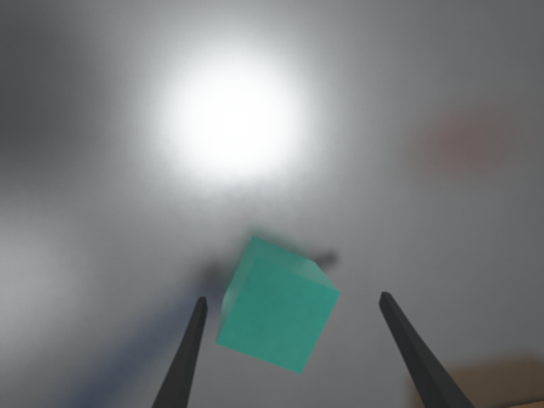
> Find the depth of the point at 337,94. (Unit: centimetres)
11.3
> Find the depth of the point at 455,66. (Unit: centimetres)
11.7
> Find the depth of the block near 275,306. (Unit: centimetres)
8.5
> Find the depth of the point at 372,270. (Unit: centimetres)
12.3
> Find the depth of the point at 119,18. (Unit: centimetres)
10.0
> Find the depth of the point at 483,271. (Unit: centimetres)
13.0
